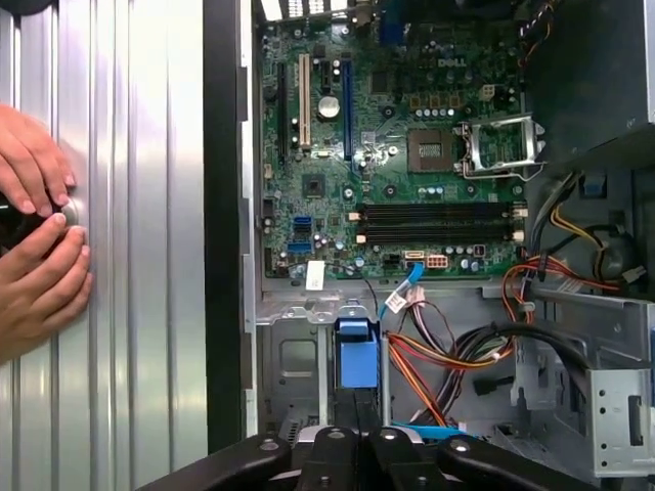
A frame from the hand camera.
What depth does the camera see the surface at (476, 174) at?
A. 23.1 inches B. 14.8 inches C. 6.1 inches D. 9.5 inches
B. 14.8 inches
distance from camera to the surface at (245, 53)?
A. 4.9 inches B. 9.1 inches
B. 9.1 inches
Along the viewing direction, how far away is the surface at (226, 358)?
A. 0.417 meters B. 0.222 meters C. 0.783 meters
B. 0.222 meters
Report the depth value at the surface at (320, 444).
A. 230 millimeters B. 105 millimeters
B. 105 millimeters
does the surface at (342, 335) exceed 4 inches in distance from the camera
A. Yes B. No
A. Yes
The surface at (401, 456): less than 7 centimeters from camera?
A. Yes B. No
B. No
